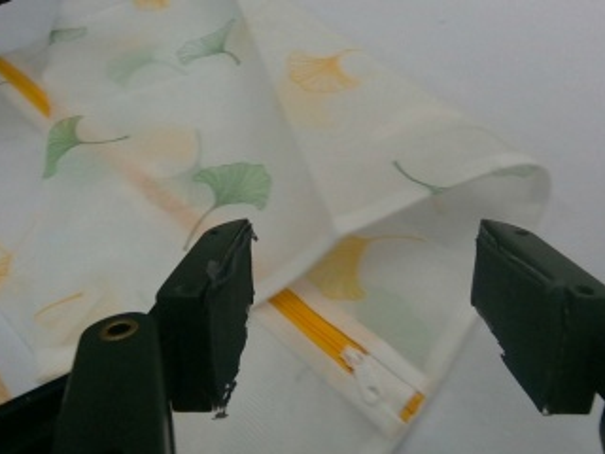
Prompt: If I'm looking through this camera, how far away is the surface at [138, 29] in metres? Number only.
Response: 0.360

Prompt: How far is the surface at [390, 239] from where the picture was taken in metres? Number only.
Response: 0.210

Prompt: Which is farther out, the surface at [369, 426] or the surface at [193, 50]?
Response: surface at [193, 50]

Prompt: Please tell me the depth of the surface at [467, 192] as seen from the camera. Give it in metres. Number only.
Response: 0.223

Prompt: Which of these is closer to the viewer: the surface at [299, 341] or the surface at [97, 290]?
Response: surface at [299, 341]

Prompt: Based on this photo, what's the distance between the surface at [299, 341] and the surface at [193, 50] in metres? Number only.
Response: 0.259

